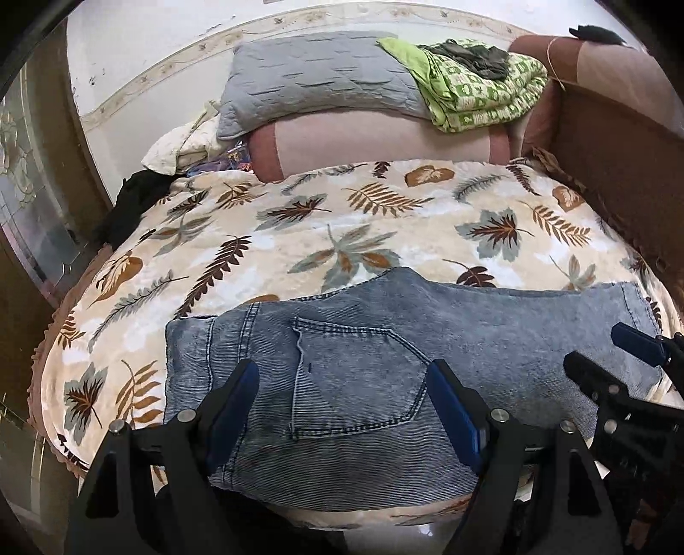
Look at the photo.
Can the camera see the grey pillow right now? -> yes
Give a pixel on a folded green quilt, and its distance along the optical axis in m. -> 470,90, 0.43 meters
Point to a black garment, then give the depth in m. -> 128,205, 0.57 meters
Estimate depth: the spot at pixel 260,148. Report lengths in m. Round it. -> 0.65
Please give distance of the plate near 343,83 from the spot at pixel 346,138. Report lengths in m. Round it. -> not in view
